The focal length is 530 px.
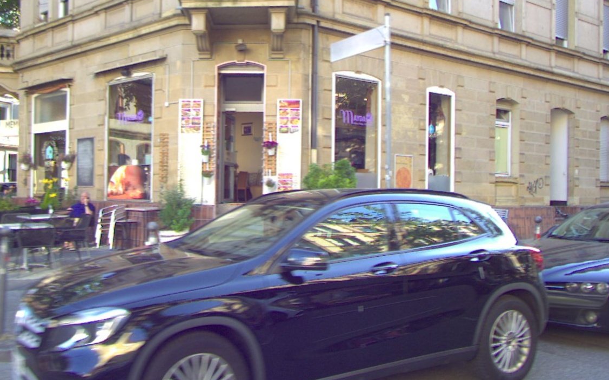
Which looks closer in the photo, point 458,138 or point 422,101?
point 422,101

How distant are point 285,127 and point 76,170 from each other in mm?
5734

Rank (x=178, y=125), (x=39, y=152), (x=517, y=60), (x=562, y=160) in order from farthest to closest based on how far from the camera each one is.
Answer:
(x=562, y=160) → (x=517, y=60) → (x=39, y=152) → (x=178, y=125)

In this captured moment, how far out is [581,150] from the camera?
1841 cm

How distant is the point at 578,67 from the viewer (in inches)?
723

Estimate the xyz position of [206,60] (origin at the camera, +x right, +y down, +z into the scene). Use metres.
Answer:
(-2.04, -2.59, 10.82)

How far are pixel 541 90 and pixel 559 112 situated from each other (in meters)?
1.81

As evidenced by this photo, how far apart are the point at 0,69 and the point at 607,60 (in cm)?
1946

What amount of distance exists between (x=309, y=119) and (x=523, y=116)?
26.4 ft

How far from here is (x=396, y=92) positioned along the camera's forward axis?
12.9 metres

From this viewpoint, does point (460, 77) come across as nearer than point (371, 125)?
No

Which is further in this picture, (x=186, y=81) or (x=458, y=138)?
(x=458, y=138)

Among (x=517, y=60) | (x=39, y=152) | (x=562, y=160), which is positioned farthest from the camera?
(x=562, y=160)

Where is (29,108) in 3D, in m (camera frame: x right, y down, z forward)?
(-7.75, -2.22, 14.05)

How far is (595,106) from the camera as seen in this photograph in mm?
19103

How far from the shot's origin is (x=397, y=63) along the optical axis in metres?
12.9

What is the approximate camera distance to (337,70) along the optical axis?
1173 centimetres

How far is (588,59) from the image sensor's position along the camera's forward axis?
18681 millimetres

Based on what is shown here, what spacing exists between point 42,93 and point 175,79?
18.7 ft

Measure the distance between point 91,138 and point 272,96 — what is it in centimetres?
482

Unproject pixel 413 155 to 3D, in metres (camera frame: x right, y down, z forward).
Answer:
(2.55, -0.81, 13.28)

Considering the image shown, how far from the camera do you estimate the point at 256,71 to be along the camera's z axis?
12117 mm

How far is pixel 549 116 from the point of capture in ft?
60.7
